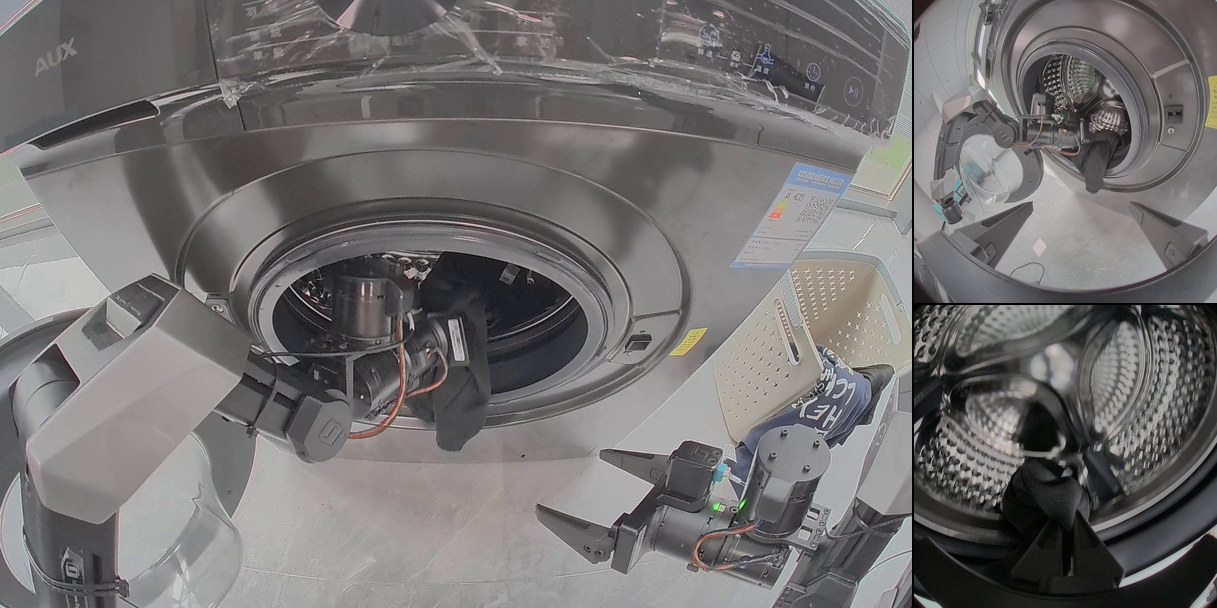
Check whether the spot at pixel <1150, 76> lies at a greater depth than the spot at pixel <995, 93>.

No.

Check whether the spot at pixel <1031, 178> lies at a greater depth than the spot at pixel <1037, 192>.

No.

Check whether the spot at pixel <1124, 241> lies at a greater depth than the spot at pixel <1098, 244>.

No.

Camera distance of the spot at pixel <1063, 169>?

Approximately 42.0 centimetres.

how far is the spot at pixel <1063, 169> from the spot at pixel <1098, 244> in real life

Approximately 38.0 centimetres.

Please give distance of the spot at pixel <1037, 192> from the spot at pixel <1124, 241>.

Approximately 75.1 centimetres.

